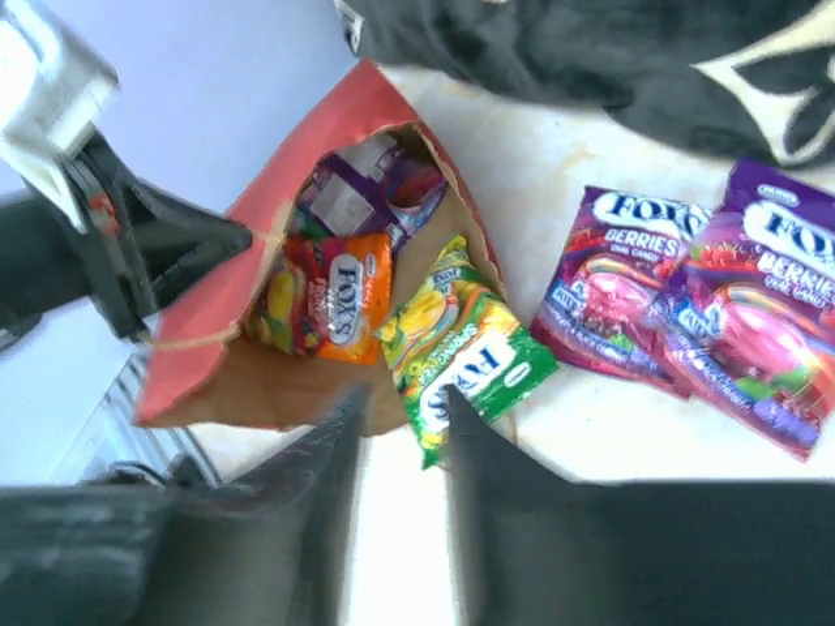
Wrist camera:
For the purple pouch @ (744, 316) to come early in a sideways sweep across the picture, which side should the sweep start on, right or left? right
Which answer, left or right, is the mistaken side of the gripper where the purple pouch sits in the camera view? left
